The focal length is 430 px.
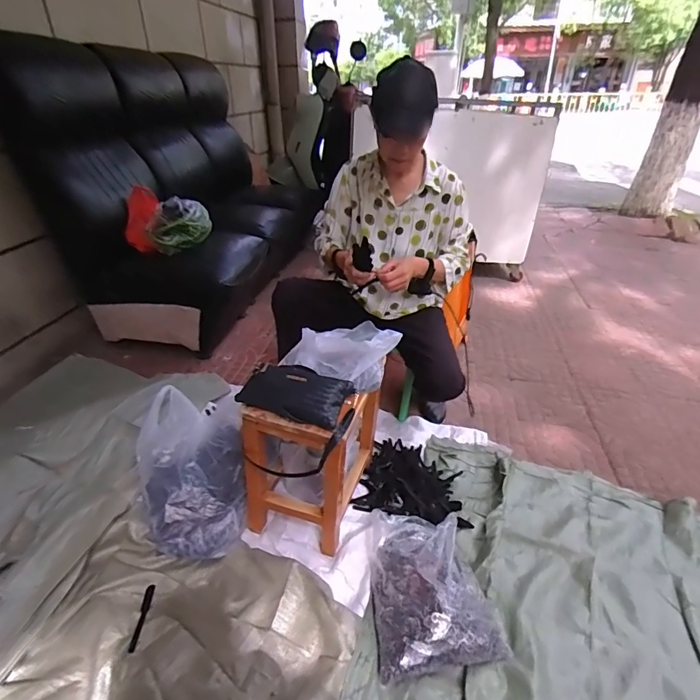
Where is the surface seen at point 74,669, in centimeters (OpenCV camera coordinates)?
(-48.8, 56.7, 76.9)

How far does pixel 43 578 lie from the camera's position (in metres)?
0.83

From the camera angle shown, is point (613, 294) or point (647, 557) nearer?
point (647, 557)

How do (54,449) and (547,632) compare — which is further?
(54,449)

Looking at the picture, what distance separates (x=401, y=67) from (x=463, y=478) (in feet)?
3.33

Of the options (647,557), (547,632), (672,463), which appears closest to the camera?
(547,632)

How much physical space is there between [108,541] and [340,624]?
524 millimetres

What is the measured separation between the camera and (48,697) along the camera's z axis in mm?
704

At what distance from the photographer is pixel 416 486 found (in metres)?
1.10

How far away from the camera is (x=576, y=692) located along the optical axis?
77.1 cm

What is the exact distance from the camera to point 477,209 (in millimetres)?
2107

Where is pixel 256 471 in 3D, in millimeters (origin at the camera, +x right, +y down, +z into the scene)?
(-202, 263, 942)

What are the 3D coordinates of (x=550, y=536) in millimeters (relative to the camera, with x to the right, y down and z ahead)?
(479, 446, 1039)

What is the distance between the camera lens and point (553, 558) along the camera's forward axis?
99.6 centimetres

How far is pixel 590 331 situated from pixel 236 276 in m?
1.49

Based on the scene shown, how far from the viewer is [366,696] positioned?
29.30 inches

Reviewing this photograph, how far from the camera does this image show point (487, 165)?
202.8cm

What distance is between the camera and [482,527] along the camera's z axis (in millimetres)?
1019

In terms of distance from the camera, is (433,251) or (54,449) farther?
(433,251)

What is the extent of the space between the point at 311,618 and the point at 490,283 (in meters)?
1.92

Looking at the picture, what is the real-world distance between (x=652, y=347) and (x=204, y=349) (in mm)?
1768

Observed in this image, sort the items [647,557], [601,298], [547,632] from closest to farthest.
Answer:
[547,632] → [647,557] → [601,298]

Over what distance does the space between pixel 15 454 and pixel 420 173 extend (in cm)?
120.8
